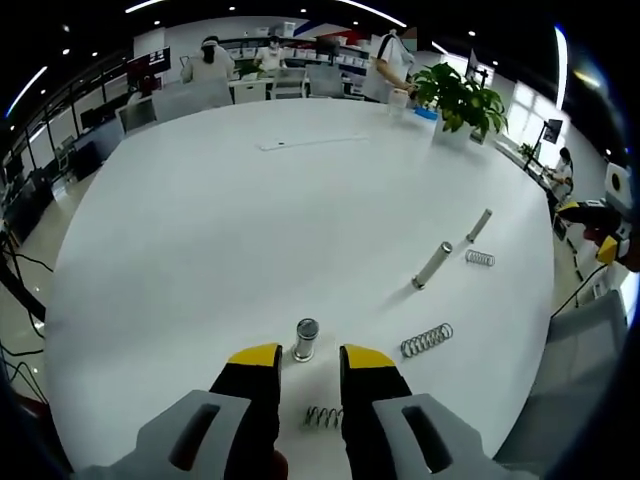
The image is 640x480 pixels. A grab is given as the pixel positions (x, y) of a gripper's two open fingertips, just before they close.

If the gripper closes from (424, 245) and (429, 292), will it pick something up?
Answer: Yes

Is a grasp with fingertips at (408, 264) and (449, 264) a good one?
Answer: Yes

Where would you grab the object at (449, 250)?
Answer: [[429, 254], [431, 281]]

